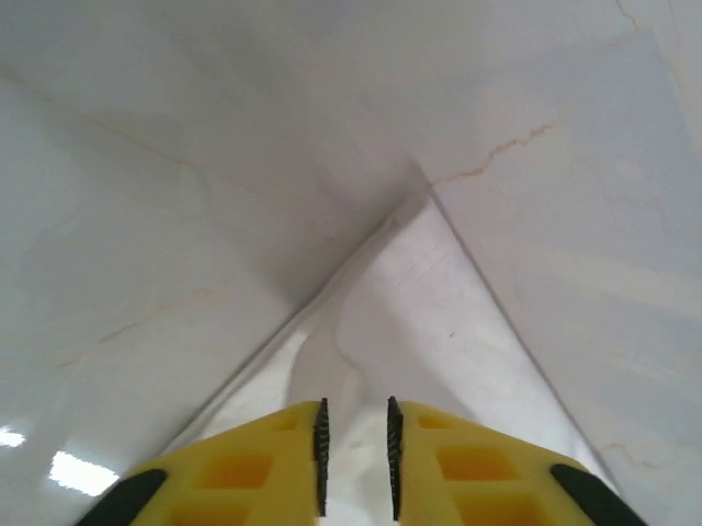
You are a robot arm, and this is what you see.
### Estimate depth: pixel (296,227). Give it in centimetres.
14.6cm, roughly.

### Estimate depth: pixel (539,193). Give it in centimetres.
19.2cm, roughly.

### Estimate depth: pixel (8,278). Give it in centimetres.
11.4cm, roughly.

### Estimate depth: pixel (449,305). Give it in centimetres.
18.3cm, roughly.

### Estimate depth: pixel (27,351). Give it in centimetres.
11.9cm, roughly.

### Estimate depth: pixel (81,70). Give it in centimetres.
11.2cm, roughly.

